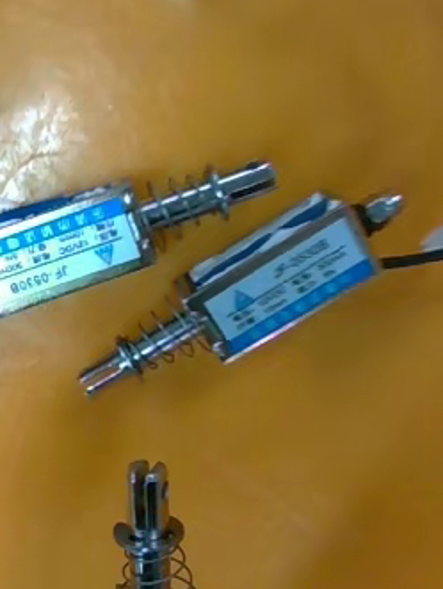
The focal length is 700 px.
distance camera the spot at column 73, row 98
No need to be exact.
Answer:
Depth: 12 cm.
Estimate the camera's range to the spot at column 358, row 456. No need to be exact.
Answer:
It's 14 cm away.
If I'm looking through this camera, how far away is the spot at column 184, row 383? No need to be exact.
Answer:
About 13 cm.
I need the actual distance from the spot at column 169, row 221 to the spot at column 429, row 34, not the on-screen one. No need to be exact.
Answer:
approx 5 cm
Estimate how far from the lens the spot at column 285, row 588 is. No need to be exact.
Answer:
Maybe 14 cm.
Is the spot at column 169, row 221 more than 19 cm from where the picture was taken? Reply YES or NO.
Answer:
NO.
